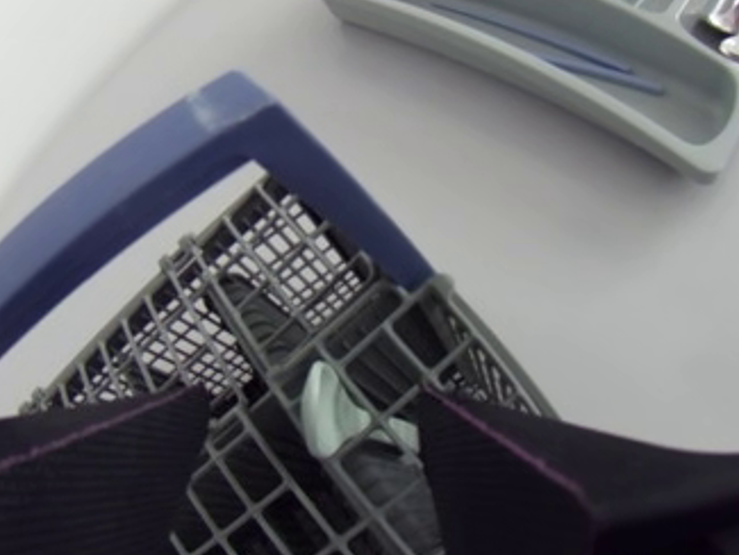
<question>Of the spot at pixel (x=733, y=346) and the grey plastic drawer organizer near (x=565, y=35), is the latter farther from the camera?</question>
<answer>yep</answer>
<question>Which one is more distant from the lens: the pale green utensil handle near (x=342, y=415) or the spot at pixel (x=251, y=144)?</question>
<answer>the pale green utensil handle near (x=342, y=415)</answer>
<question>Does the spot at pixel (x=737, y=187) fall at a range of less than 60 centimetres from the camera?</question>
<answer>yep</answer>
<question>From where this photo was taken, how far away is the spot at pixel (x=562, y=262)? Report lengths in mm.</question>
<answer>265 millimetres</answer>
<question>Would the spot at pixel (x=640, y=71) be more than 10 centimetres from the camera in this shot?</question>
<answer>yep</answer>
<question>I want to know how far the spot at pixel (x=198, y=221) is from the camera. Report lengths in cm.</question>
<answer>36.8 centimetres</answer>
